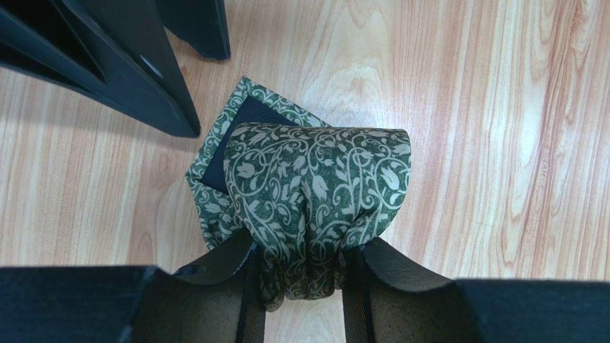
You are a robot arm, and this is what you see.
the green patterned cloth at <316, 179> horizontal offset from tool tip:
Right 3 mm
